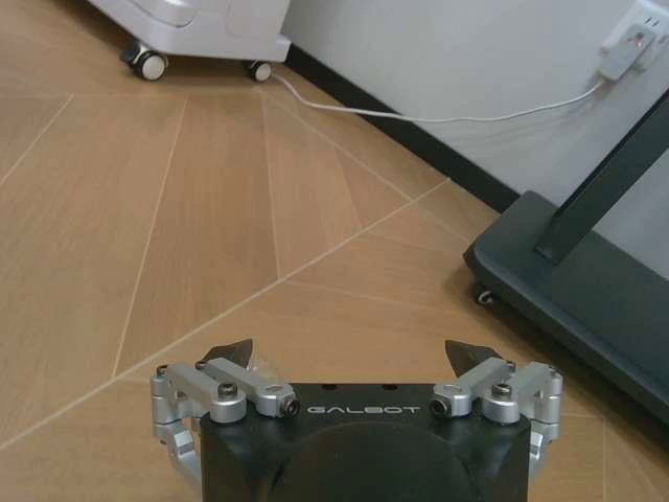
depth of the point at <585, 204>
Report lengths in centimetres. Round it.
56
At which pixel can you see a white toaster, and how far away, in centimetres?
not visible
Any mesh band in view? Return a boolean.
false
If I'm looking through this camera, how far away is the floor @ <209, 209>, in centimetres? Round it.
50
Work out how far the point at <222, 318> is from the camera's viewpoint. Report lengths in centimetres. Round it.
39
